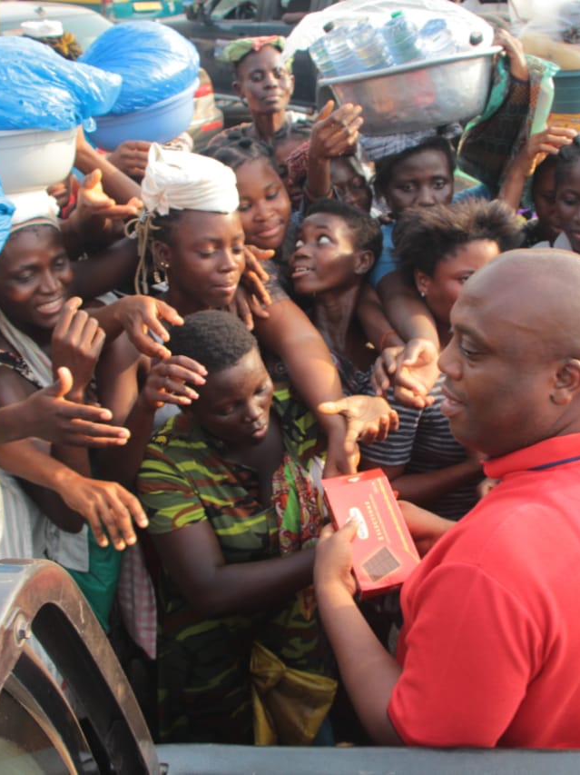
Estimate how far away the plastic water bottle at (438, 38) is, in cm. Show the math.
Edge pixels: (436, 18), (436, 58)
True size ≈ 13.6 cm
Size in pixels = 58 − 18 = 40 px
Focal length ≈ 860 px
Depth = focal length × true size / size in pixels = 860 × 13.6 / 40 = 292.4 cm
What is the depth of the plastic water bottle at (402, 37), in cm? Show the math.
Edge pixels: (393, 12), (409, 62)
True size ≈ 17.1 cm
Size in pixels = √((409 − 393)² + (62 − 12)²) = 52 px
Depth = focal length × true size / size in pixels = 860 × 17.1 / 52 = 282.8 cm
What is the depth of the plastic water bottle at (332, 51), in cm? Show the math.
Edge pixels: (333, 29), (343, 76)
True size ≈ 16.7 cm
Size in pixels = √((343 − 333)² + (76 − 29)²) = 48 px
Depth = focal length × true size / size in pixels = 860 × 16.7 / 48 = 299.2 cm
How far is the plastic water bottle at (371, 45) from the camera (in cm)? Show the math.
Edge pixels: (363, 20), (377, 69)
True size ≈ 17.3 cm
Size in pixels = √((377 − 363)² + (69 − 20)²) = 51 px
Depth = focal length × true size / size in pixels = 860 × 17.3 / 51 = 291.7 cm
